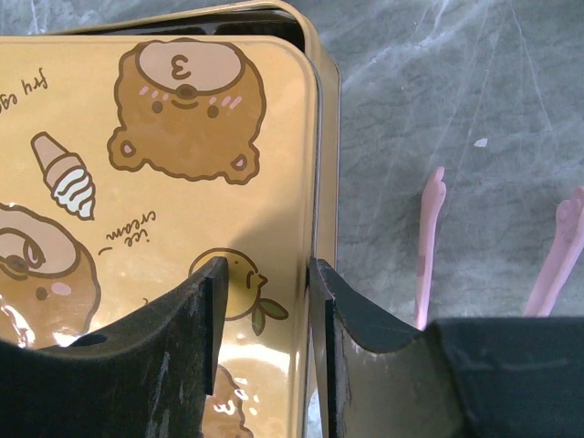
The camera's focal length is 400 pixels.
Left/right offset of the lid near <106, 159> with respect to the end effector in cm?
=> left by 6.4 centimetres
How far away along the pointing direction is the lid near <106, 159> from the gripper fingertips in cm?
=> 3.4 centimetres
